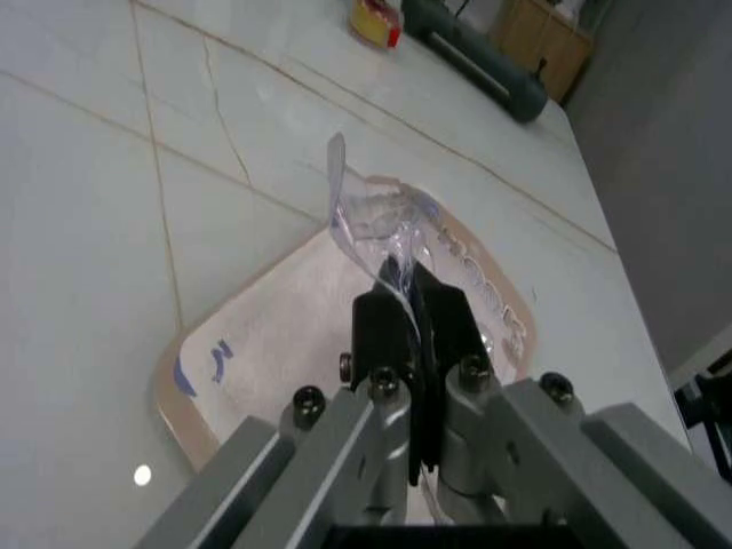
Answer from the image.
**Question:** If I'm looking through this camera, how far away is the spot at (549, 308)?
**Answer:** Somewhere near 10.0 inches.

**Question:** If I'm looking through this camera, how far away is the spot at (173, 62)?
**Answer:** Somewhere near 9.2 inches.

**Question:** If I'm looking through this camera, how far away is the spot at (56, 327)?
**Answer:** Somewhere near 4.7 inches.

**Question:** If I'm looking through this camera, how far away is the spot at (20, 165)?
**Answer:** Somewhere near 5.8 inches.

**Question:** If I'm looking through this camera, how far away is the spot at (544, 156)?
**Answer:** Somewhere near 17.6 inches.

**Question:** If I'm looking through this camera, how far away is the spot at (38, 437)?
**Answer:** Somewhere near 4.0 inches.

